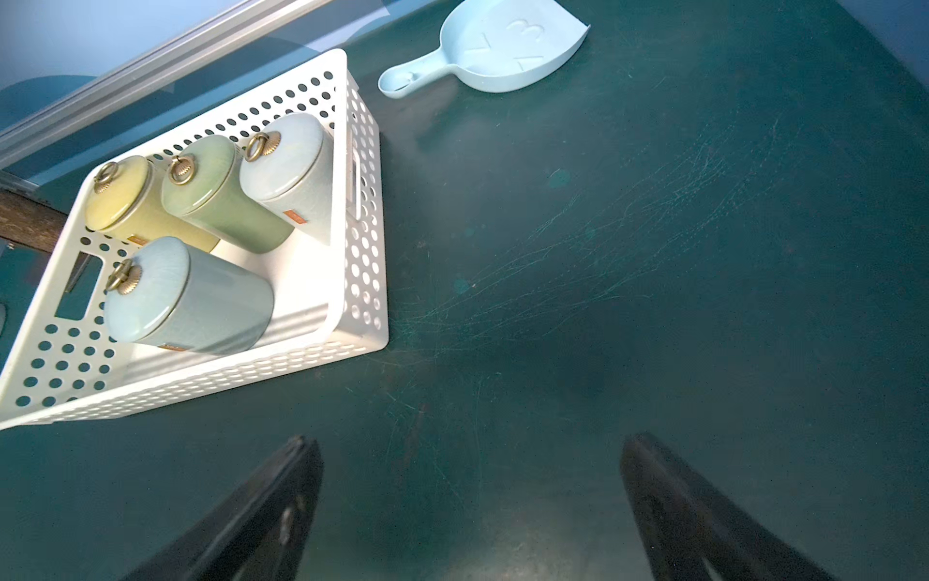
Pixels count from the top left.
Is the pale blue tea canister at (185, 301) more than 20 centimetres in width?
no
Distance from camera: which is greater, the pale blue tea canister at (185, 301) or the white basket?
the pale blue tea canister
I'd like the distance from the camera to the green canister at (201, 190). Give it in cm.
28.2 centimetres
